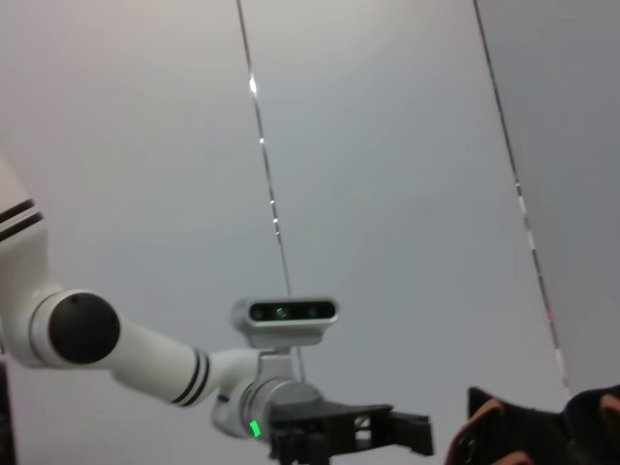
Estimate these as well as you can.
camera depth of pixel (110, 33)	856 millimetres
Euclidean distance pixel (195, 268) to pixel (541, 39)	594 millimetres
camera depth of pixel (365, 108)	913 millimetres
